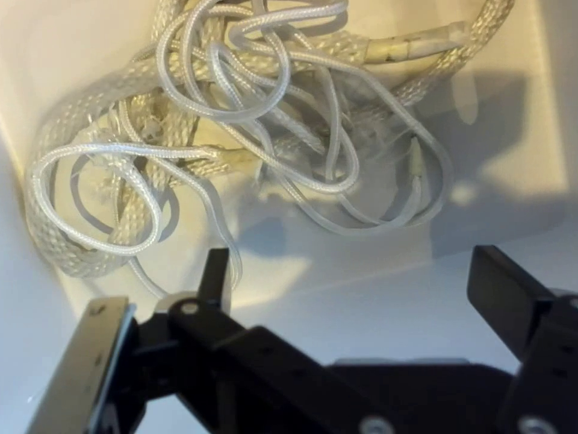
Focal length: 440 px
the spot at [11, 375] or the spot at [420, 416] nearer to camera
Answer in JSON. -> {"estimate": "spot at [420, 416]"}
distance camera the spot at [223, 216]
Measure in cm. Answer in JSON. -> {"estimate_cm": 30.6}
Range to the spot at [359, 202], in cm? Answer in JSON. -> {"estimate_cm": 30.2}
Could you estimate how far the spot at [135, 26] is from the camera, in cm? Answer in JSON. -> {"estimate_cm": 28.0}
